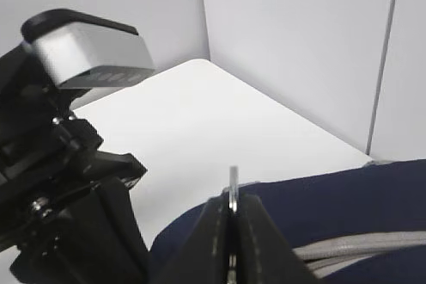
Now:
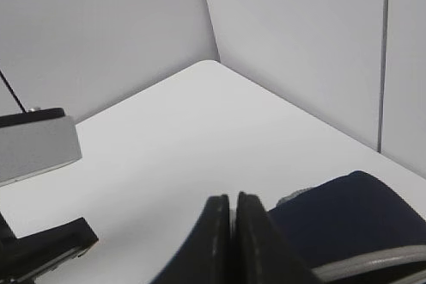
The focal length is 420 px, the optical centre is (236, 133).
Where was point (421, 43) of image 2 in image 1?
[418, 54]
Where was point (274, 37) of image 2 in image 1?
[272, 40]
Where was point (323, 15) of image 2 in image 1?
[325, 23]
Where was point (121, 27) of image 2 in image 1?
[120, 18]
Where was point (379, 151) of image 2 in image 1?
[367, 153]
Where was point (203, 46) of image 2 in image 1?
[195, 44]
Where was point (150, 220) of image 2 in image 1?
[148, 206]
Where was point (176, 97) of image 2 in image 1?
[169, 91]
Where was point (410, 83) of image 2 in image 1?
[403, 90]
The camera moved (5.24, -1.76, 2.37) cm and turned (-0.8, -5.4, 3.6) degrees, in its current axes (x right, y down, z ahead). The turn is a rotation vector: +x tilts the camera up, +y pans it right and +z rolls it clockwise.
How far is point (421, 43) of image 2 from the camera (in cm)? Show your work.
In image 1: (418, 54)
Lens distortion: small
With the camera's turn undone = (418, 54) rotated by (0.8, 5.4, -3.6) degrees = (462, 31)
Disparity in x = 462 − 421 = 41 px
Pixels from centre = 462 − 236 = 226 px
Depth = (focal length × move right − pixels from centre × move ahead) ÷ disparity = (420 × 5.24 − 226 × 2.37) ÷ 41 = (2200.8 − 535.62) ÷ 41 = 1665.18 ÷ 41 = 40.6 cm
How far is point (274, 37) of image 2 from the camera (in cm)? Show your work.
In image 1: (272, 40)
Lens distortion: small
With the camera's turn undone = (272, 40) rotated by (0.8, 5.4, -3.6) degrees = (306, 29)
Disparity in x = 306 − 274 = 32 px
Pixels from centre = 306 − 236 = 70 px
Depth = (focal length × move right − pixels from centre × move ahead) ÷ disparity = (420 × 5.24 − 70 × 2.37) ÷ 32 = (2200.8 − 165.9) ÷ 32 = 2034.9 ÷ 32 = 63.6 cm
